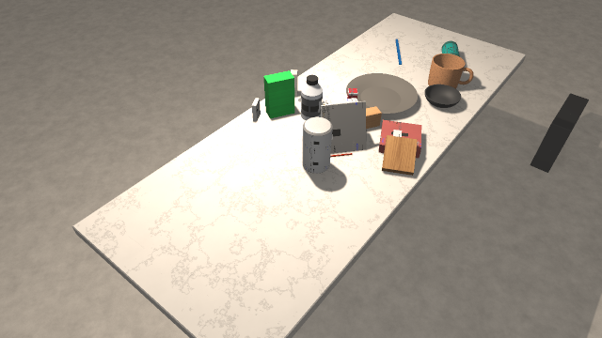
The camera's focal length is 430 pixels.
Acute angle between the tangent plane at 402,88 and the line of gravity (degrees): 65
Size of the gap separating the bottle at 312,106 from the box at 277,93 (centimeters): 1.8
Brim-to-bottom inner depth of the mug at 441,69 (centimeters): 7.1
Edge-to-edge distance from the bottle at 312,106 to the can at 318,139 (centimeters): 13.6
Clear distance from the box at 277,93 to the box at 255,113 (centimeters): 1.7
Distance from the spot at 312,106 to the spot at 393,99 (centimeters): 25.9
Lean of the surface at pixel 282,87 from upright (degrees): 0
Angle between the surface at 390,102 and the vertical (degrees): 89
